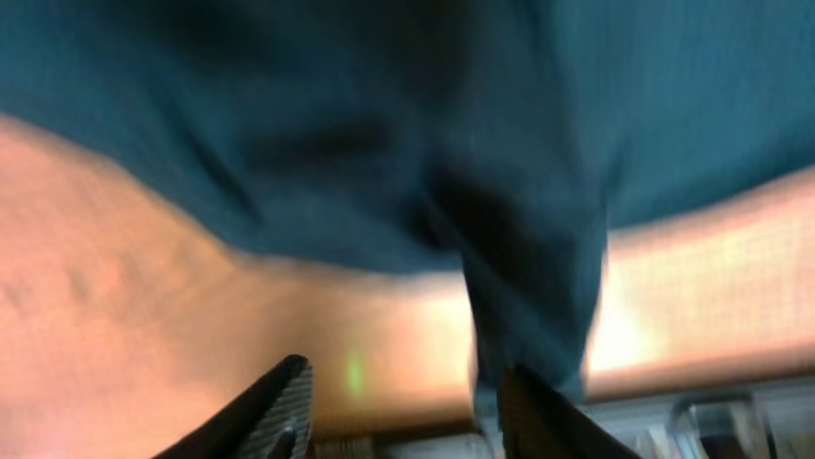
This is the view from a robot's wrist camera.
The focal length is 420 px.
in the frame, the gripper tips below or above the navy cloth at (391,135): Below
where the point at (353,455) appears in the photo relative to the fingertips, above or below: Below
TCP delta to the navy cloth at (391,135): Left 0.005 meters, up 0.038 meters, forward 0.072 meters
